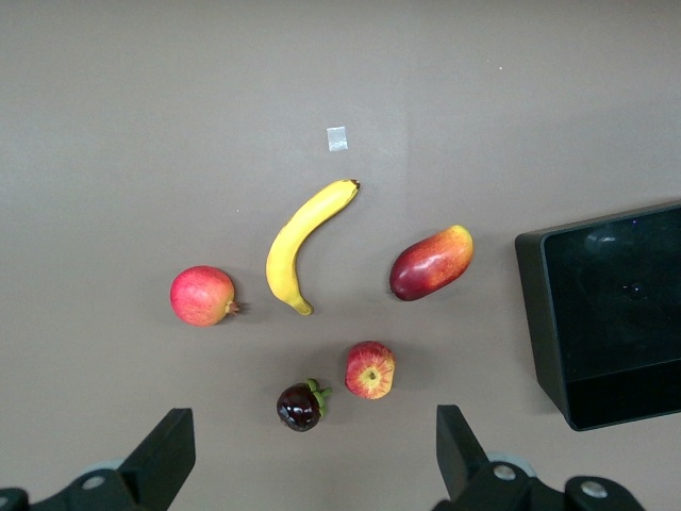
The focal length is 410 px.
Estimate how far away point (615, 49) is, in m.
0.521
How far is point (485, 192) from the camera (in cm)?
54.5
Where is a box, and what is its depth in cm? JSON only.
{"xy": [617, 309], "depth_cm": 55.9}
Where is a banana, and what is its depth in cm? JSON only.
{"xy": [284, 249], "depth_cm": 52.2}
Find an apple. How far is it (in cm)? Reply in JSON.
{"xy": [369, 369], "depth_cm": 51.2}
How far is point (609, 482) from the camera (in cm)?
9.6
